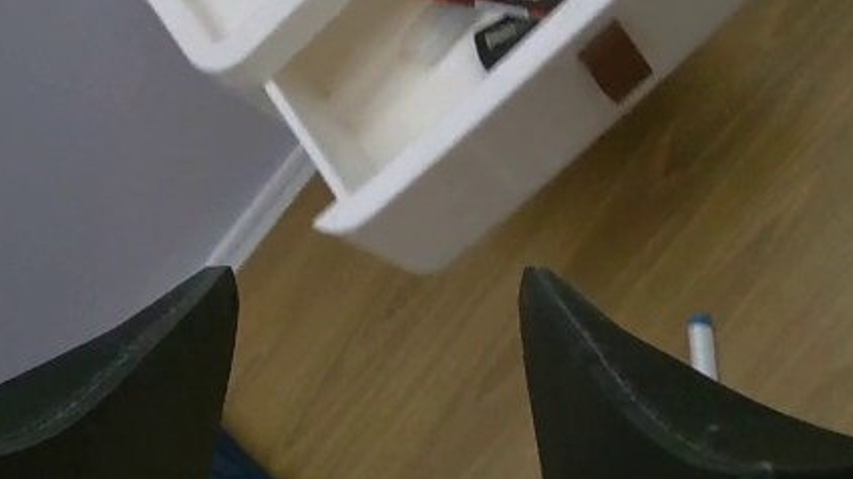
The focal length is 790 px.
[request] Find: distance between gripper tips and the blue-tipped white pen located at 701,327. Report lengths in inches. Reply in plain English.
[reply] About 13.8 inches from the blue-tipped white pen located at 701,327.
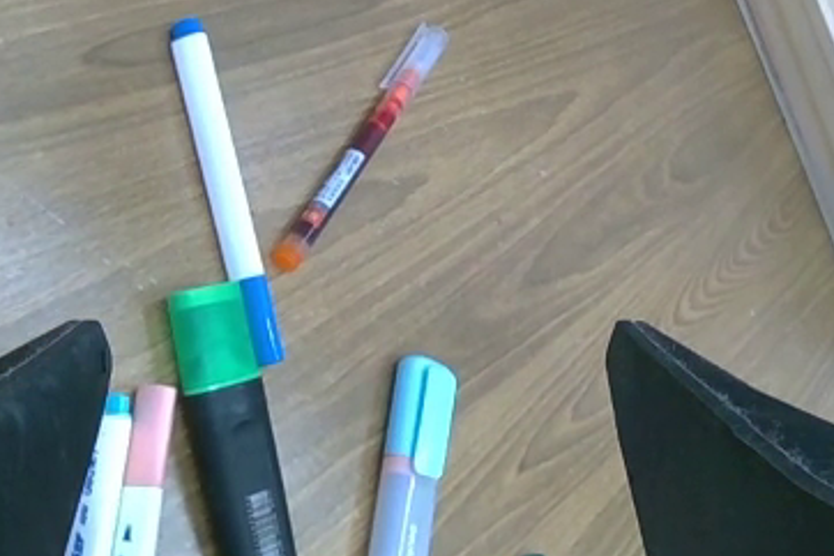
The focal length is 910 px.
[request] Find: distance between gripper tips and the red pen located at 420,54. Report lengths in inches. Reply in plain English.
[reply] About 10.4 inches from the red pen.
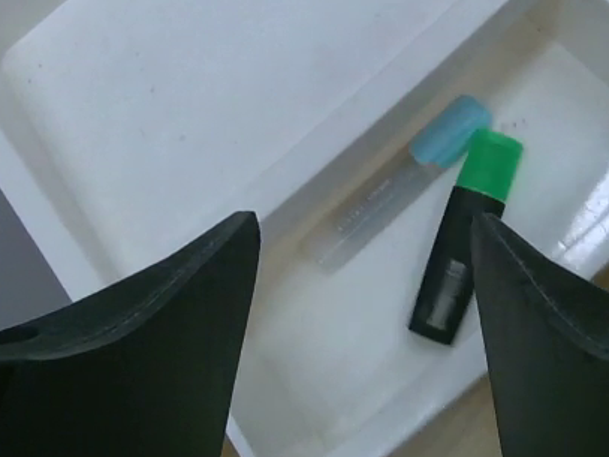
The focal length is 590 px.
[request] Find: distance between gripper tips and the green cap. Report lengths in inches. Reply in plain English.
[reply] About 5.9 inches from the green cap.
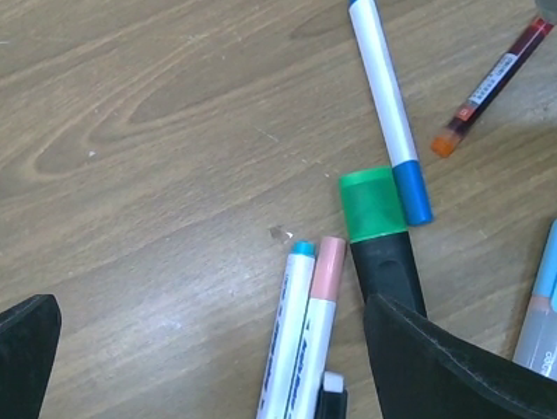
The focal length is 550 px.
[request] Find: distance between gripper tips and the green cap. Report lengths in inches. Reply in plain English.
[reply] About 5.3 inches from the green cap.
